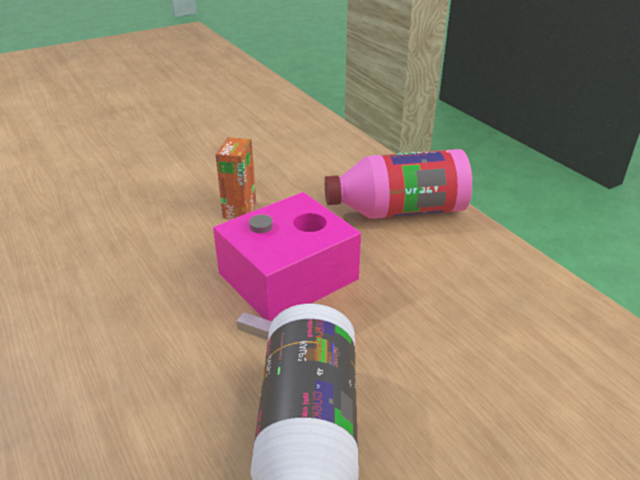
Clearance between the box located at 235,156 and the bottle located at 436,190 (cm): 7.5
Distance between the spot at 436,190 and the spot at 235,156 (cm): 20.0
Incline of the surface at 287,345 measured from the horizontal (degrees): 27
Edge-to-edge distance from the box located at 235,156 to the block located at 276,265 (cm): 5.7
